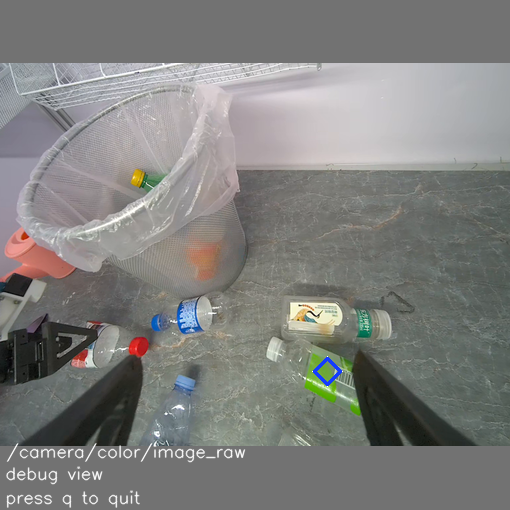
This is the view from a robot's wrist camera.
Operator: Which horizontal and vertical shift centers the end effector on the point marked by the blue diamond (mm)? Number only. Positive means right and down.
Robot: +110, +197
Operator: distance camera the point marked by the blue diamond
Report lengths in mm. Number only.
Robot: 301
